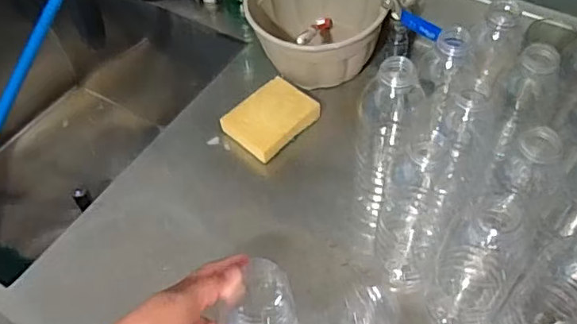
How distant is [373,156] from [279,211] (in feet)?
0.47

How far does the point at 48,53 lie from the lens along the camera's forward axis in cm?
112.2

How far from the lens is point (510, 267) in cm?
50.4

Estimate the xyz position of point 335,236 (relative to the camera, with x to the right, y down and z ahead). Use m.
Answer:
(0.051, 0.079, 0.586)

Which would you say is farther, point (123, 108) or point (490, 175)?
point (123, 108)

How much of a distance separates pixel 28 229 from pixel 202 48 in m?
0.62

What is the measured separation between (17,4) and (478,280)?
3.146 ft

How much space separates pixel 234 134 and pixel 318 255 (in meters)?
0.18

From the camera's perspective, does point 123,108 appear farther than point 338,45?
Yes

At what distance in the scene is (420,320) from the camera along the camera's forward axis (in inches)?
20.65

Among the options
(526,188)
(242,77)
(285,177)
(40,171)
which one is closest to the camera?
(526,188)

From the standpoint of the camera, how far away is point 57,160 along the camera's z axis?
1.18m

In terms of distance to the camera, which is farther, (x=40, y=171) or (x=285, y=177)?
(x=40, y=171)

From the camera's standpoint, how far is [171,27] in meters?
0.86

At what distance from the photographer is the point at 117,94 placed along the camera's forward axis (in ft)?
3.99

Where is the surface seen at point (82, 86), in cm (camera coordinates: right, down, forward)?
(-45.3, -16.8, 120.1)

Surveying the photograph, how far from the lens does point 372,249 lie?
1.866ft

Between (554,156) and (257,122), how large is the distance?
0.32 metres

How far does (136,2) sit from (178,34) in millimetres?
91

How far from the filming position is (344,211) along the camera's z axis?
602 mm

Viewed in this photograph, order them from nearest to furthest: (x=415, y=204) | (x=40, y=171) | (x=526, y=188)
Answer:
(x=526, y=188)
(x=415, y=204)
(x=40, y=171)

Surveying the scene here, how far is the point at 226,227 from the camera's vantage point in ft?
1.97

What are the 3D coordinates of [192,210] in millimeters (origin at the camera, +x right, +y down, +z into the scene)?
(-107, 53, 619)
